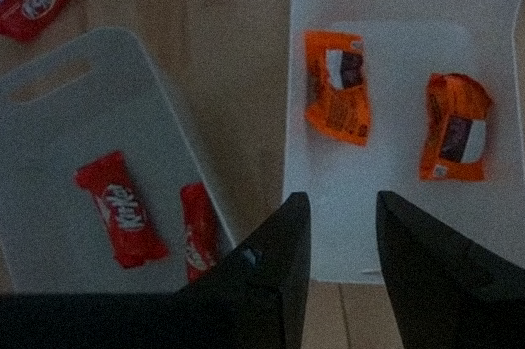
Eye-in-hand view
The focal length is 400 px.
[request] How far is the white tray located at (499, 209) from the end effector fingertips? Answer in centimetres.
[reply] 17.6 cm.
